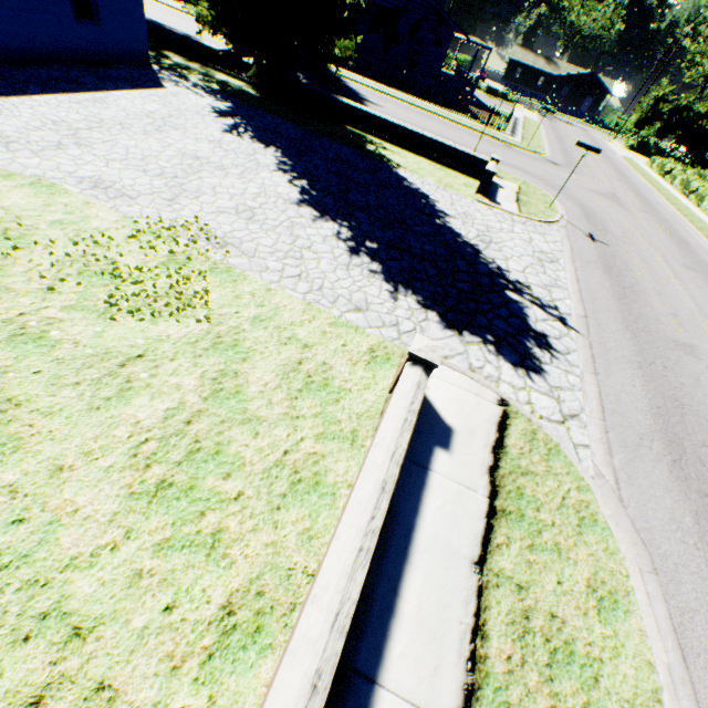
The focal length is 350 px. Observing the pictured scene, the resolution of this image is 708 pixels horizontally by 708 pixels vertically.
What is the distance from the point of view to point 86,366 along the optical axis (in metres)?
4.44

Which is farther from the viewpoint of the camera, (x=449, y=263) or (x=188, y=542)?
(x=449, y=263)

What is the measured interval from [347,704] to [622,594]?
341 centimetres

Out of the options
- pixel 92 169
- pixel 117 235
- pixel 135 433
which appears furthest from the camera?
pixel 92 169

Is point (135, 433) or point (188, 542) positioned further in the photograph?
point (135, 433)

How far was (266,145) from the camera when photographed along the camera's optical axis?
11.7 m

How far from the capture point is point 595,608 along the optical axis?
3926 millimetres

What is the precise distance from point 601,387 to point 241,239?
791cm

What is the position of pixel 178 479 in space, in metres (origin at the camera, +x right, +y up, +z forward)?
(-1.89, -1.35, 3.81)

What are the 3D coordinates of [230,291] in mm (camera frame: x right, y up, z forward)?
(-2146, 1088, 6160)

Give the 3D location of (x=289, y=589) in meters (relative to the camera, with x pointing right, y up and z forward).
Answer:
(-0.62, -2.25, 3.39)

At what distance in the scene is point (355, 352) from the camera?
5.93 m

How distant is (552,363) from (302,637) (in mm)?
6665

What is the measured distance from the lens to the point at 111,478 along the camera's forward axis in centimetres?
364

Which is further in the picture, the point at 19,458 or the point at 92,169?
the point at 92,169

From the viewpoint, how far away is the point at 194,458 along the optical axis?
4.01 metres

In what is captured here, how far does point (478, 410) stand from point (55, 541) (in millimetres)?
5288

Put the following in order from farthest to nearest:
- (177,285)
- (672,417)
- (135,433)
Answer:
(672,417)
(177,285)
(135,433)

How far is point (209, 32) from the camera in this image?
14672mm

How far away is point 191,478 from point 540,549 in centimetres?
414

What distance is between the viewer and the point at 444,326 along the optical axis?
7.12 m

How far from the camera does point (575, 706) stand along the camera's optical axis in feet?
10.7

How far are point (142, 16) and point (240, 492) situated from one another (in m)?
19.2
